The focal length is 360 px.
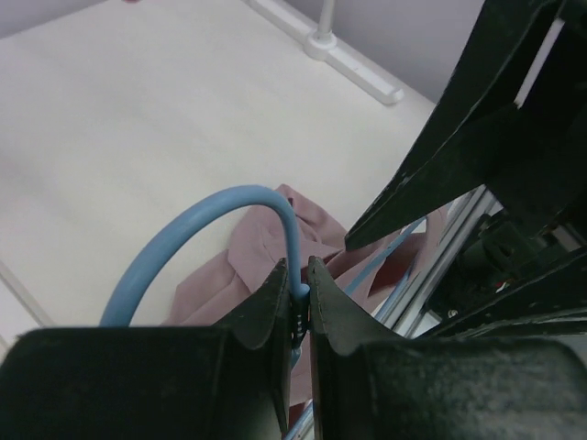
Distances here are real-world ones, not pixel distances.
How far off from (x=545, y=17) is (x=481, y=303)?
0.318 ft

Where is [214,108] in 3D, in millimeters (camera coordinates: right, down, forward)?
(-134, -178, 568)

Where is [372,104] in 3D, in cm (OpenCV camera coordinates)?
(13.4, -20.9, 64.1)

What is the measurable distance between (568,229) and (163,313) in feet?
1.265

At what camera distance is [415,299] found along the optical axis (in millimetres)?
472

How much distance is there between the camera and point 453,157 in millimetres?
148

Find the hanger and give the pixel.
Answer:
(197, 215)

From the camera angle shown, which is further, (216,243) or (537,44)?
(216,243)

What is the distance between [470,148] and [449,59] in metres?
0.609

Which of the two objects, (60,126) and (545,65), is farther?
(60,126)

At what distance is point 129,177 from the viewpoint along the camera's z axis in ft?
1.585

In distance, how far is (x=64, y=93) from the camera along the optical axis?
53.0cm

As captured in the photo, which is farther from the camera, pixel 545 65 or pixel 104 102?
pixel 104 102

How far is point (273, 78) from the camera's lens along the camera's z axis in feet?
2.054

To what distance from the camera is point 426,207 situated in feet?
0.570

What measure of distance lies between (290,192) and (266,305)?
39.3cm

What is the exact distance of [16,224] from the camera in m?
0.425

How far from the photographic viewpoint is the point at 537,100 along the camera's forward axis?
137 millimetres
